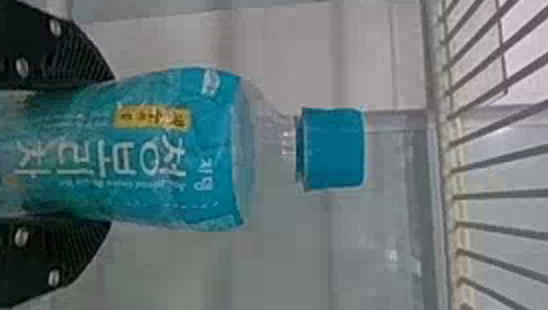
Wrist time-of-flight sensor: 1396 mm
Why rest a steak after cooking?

Resting lets the juices settle so the meat stays moist when cut.

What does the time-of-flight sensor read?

The time-of-flight sensor reads 1396 mm.

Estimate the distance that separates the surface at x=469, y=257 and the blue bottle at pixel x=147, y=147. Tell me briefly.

Approximately 8.5 inches.

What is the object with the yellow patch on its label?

A plastic drink bottle

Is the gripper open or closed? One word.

Open

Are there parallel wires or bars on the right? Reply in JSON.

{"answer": "yes"}

